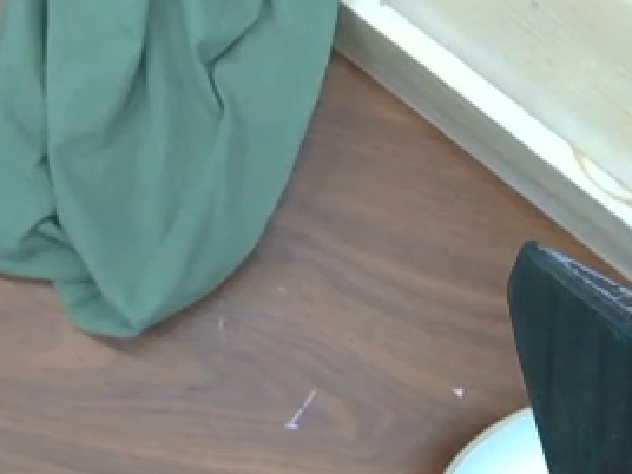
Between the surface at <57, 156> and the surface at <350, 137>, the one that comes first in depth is the surface at <57, 156>.
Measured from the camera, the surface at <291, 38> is 18.5 inches away.
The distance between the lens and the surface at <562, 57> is 21.3 inches.
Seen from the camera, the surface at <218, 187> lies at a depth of 17.8 inches.
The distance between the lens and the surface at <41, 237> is 18.1 inches.
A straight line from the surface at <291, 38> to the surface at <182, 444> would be 8.4 inches long.
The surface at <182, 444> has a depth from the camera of 18.7 inches.
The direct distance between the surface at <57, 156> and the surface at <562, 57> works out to 11.5 inches.
